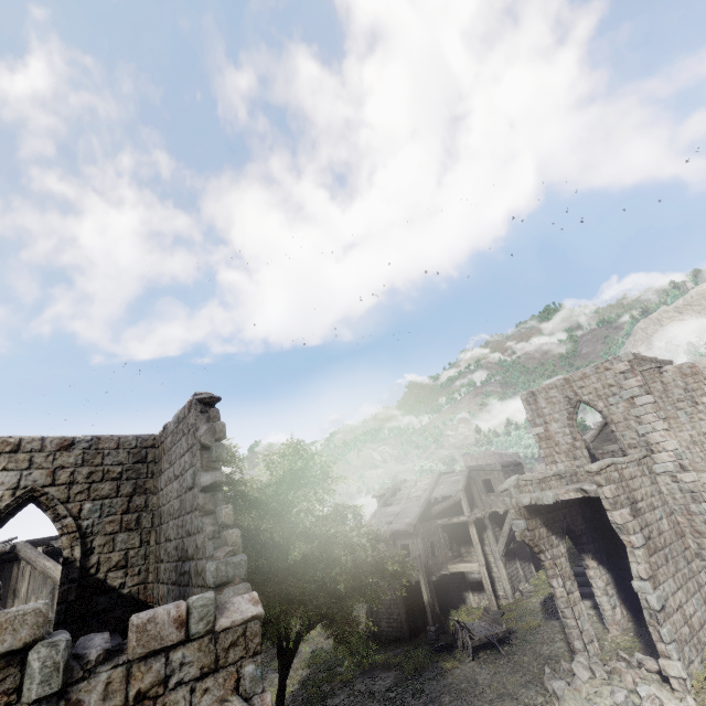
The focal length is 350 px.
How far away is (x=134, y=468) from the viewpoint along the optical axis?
31.4 ft

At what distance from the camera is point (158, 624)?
4.35m

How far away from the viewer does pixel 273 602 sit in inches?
412

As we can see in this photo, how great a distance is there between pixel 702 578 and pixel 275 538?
652 inches

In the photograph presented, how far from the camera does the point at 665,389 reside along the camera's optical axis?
15891 mm

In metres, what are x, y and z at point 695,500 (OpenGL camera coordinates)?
(14.05, -6.04, -14.48)

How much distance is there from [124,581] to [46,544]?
45.9 ft

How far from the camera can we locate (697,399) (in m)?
15.0

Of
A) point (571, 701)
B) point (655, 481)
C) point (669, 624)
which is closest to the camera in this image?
point (571, 701)

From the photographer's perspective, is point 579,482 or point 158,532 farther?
point 579,482

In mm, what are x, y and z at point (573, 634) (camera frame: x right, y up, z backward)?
(8377, -10729, -13438)

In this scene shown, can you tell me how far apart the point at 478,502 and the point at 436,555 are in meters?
4.70

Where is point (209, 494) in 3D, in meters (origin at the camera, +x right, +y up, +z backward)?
(-2.75, -2.71, -6.75)

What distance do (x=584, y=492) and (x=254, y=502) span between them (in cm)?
1244

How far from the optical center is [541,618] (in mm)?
18484

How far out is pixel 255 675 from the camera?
474cm

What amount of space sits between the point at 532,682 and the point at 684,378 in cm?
1384

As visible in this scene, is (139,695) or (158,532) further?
(158,532)

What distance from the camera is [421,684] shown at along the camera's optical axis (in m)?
15.5

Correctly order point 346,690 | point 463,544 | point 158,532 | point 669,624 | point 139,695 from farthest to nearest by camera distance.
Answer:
point 463,544 → point 346,690 → point 669,624 → point 158,532 → point 139,695

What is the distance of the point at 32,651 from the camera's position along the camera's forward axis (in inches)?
144

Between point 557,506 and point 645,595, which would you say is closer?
point 645,595

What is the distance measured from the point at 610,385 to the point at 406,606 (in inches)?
700
